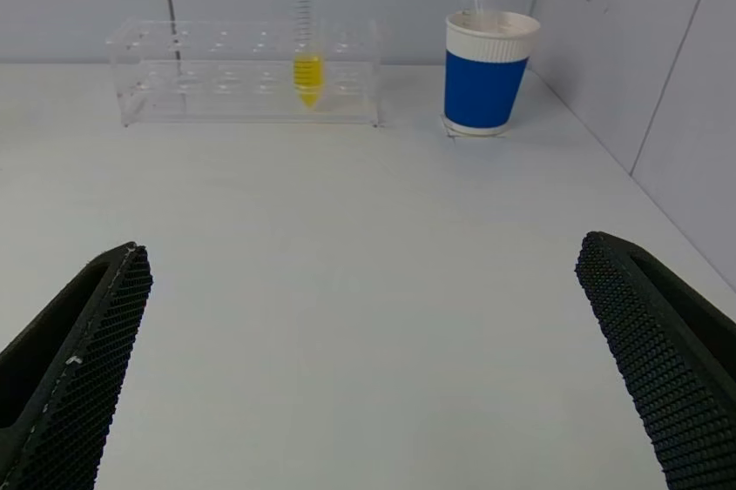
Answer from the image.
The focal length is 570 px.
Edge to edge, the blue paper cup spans 2.5 inches.
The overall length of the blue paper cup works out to 4.3 inches.
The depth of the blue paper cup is 17.4 inches.
